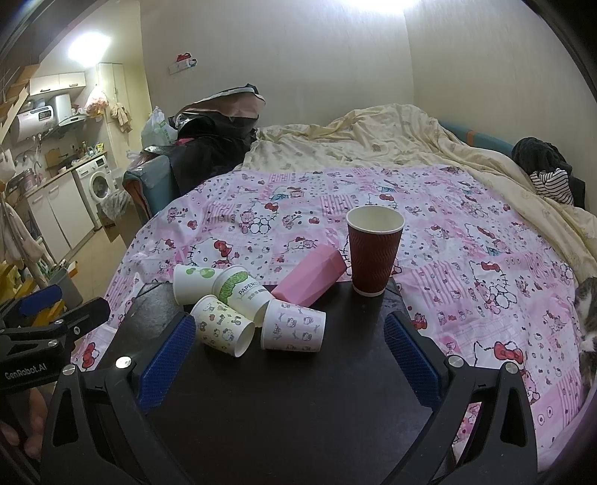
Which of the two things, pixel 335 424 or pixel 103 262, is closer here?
pixel 335 424

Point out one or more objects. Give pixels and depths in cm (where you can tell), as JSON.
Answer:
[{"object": "cat", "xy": [587, 320]}, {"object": "pink Hello Kitty sheet", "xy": [466, 261], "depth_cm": 36.0}, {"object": "black tabletop", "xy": [299, 392], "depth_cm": 23.6}, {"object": "cream duvet", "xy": [373, 141], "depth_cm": 117.6}, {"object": "pink cup", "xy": [309, 278], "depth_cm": 33.3}]

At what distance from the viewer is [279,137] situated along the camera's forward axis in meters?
1.41

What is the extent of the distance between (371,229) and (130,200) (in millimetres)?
870

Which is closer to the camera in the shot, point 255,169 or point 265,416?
point 265,416

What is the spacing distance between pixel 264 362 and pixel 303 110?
5.363 feet

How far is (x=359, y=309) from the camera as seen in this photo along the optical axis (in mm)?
336

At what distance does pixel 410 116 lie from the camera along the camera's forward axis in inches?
45.96

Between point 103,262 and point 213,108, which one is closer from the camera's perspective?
point 213,108

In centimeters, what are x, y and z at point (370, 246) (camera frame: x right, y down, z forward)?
(10.9, -0.2, 29.7)

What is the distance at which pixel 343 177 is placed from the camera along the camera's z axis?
0.81m

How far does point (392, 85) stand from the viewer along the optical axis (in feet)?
4.19

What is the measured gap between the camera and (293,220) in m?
0.58

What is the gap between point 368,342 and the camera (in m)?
0.28

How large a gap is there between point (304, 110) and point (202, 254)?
1422 mm

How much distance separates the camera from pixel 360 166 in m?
0.90

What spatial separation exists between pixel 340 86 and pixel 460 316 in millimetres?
1647

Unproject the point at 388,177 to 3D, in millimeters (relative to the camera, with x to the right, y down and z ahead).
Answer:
(368, -261, 771)
